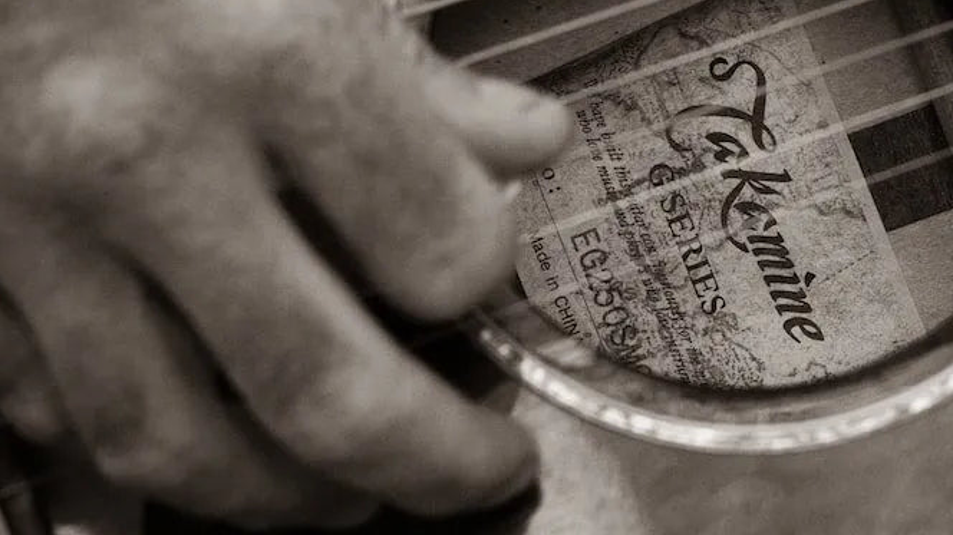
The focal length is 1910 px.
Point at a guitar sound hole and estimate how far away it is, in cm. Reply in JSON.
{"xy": [765, 69], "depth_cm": 35.1}
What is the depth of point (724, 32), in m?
0.349
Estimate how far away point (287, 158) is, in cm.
21.7
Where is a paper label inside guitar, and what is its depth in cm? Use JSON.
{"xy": [712, 208], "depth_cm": 34.8}
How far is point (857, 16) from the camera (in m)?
0.358
